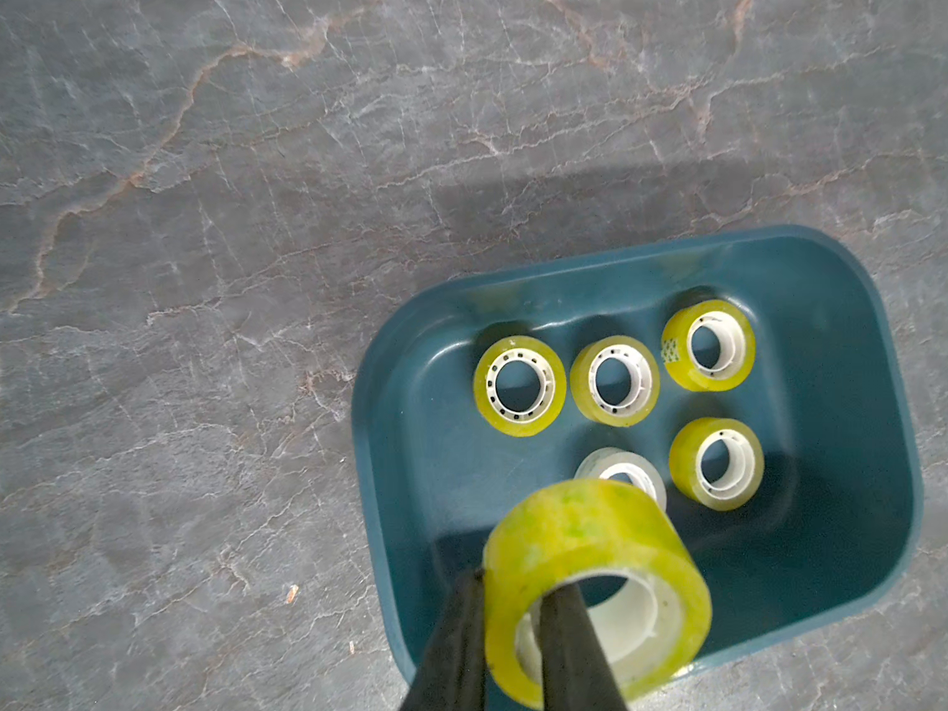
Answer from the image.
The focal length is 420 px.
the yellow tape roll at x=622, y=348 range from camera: 0.230 m
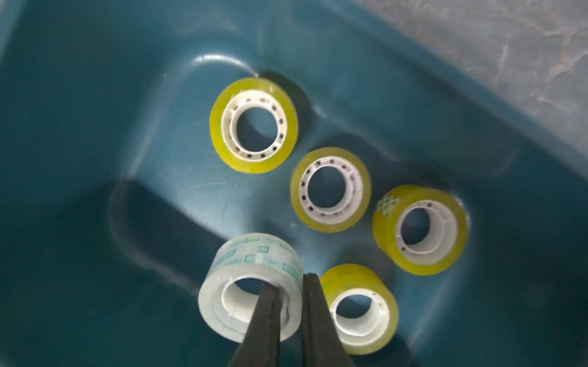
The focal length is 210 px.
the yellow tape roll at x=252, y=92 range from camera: 0.111 m
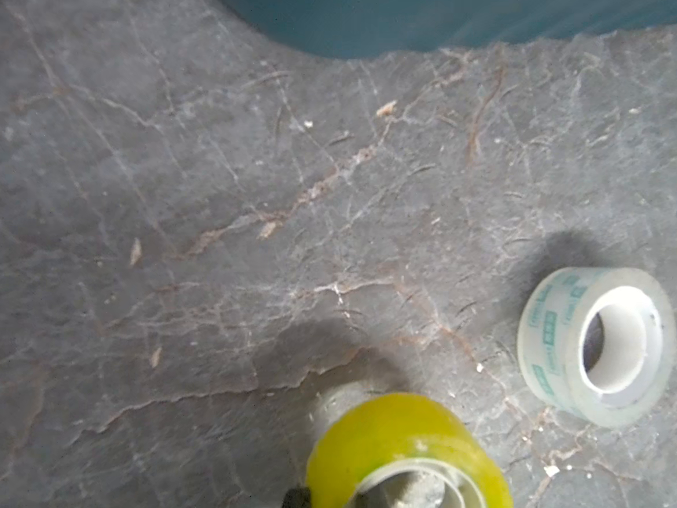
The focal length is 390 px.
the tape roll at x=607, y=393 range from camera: 0.124 m
